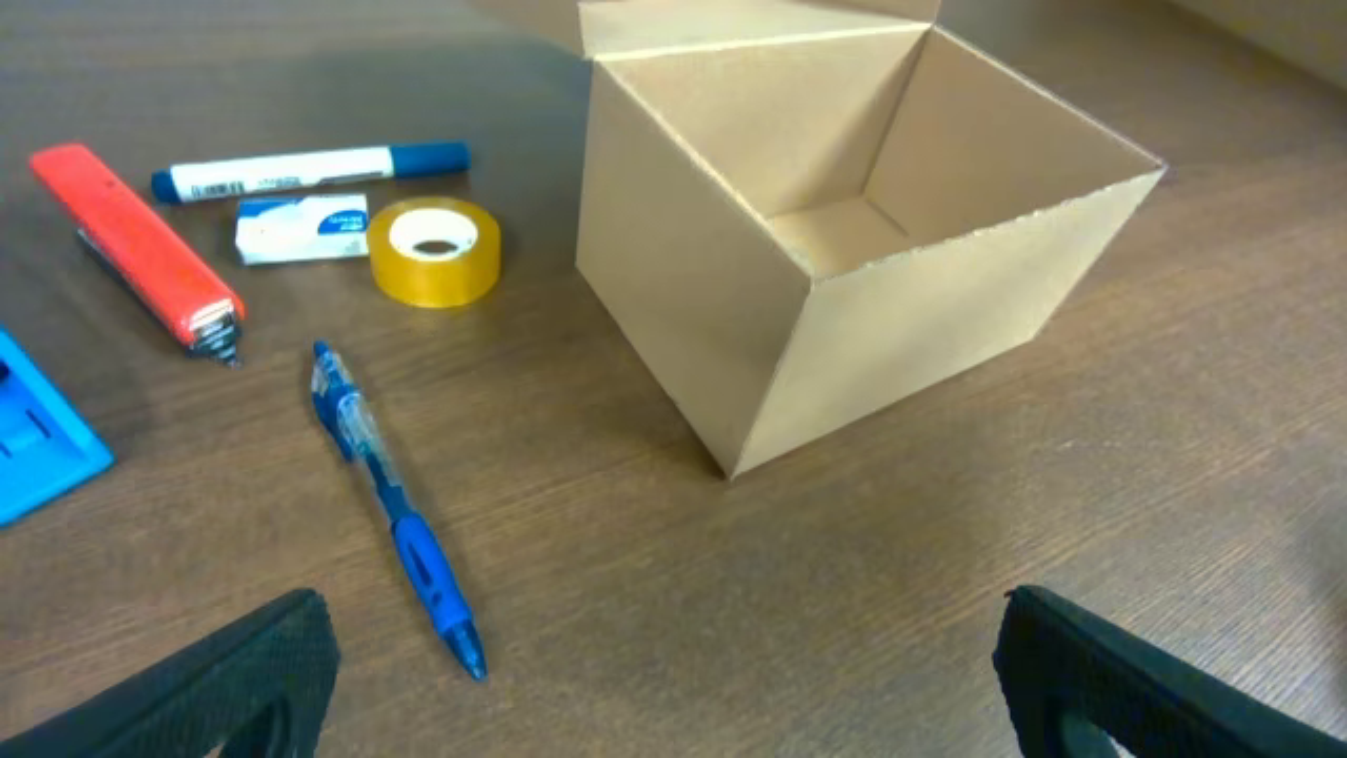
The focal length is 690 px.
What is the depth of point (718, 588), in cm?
23.6
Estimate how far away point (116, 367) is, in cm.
24.9
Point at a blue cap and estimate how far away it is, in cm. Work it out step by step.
Position in the image: (432, 158)
Endpoints: (395, 162), (468, 156)
Size in the image = √((468 − 395)² + (162 − 156)²) = 73 px
Real size ≈ 3.6 cm
Distance = focal length × real size / size in the image = 690 × 3.6 / 73 = 34.0 cm
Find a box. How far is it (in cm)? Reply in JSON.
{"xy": [857, 203], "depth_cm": 40.7}
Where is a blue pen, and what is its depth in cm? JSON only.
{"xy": [339, 401], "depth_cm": 24.5}
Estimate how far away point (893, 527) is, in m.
0.263
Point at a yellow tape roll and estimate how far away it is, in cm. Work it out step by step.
Position in the image: (432, 232)
Endpoints: (371, 252), (499, 252)
Size in the image = 499 − 371 = 128 px
Real size ≈ 5.3 cm
Distance = focal length × real size / size in the image = 690 × 5.3 / 128 = 28.6 cm
